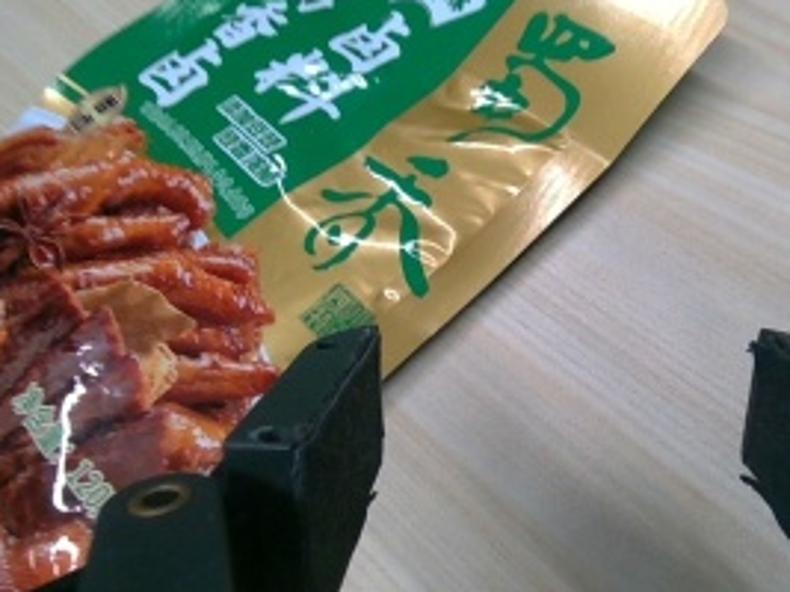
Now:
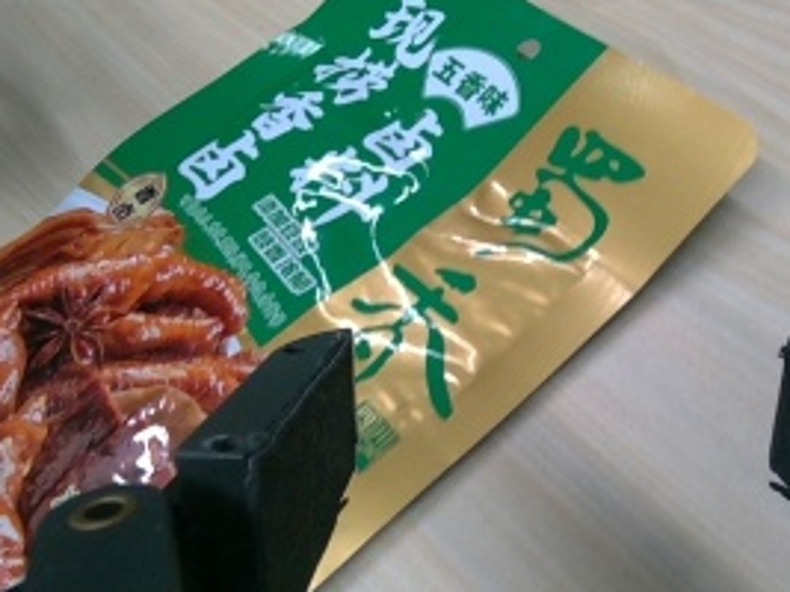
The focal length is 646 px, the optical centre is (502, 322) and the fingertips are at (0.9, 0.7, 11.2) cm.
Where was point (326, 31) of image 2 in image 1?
out of view
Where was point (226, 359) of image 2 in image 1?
[193, 252]
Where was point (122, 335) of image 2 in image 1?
[84, 238]
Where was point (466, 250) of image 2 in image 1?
[437, 137]
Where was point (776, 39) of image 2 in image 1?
out of view
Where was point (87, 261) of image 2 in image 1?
[44, 171]
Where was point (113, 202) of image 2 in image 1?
[72, 116]
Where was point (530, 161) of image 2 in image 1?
[499, 50]
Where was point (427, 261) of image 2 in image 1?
[398, 151]
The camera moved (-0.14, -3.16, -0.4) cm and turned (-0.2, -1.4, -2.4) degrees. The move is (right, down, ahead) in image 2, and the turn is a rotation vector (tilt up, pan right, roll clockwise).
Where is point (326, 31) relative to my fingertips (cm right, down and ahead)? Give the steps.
Same point in image 1: out of view, so can't triangulate
Depth by eye ~ 22.6 cm
Right of the camera = (x - centre x) * depth / focal length = (326 - 502) * 22.6 / 646 = -6.2 cm
Down from the camera = (y - centre y) * depth / focal length = (31 - 322) * 22.6 / 646 = -10.2 cm
Offset = (right, down, depth) - fingertips = (-6.2, -10.2, 22.6) - (0.9, 0.7, 11.2) = (-7.1, -10.9, 11.4) cm
If I closed now, would that point be between the fingertips? no
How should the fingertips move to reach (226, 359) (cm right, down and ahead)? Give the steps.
Same point in image 1: (193, 252)
Lens distortion: small
Without the rotation = (193, 252) rotated by (0.2, 1.4, 2.4) degrees = (215, 238)
Parallax in y = 238 - 359 = -121 px
Pixels from centre = 238 - 322 = -84 px
Depth = (focal length * move down - pixels from centre * move ahead) / parallax = (646 * (-3.16) - (-84) * (-0.4)) / (-121) = (-2041.36 - 33.6) / (-121) = -2074.96 / (-121) = 17.1 cm
Right of the camera = (x - centre x) * depth / focal length = (226 - 502) * 17.1 / 646 = -7.3 cm
Down from the camera = (y - centre y) * depth / focal length = (359 - 322) * 17.1 / 646 = 1.0 cm
Offset = (right, down, depth) - fingertips = (-7.3, 1.0, 17.1) - (0.9, 0.7, 11.2) = (-8.2, 0.3, 5.9) cm
If I closed now, would that point be between the fingertips? no
